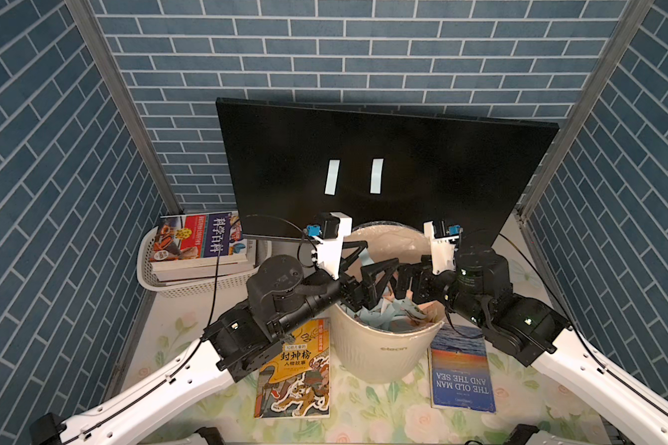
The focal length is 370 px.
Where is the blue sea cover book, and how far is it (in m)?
(460, 378), 0.864 m
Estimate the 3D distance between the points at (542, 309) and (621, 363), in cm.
55.9
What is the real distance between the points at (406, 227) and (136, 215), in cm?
75.9
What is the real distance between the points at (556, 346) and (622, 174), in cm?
62.0
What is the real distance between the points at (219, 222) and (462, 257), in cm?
73.6
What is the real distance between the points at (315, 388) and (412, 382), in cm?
23.4
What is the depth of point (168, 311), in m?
0.993
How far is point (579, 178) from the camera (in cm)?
100.0
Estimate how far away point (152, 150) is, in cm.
106.1
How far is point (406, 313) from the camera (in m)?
0.844
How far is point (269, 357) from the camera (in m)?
0.490
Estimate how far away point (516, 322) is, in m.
0.494
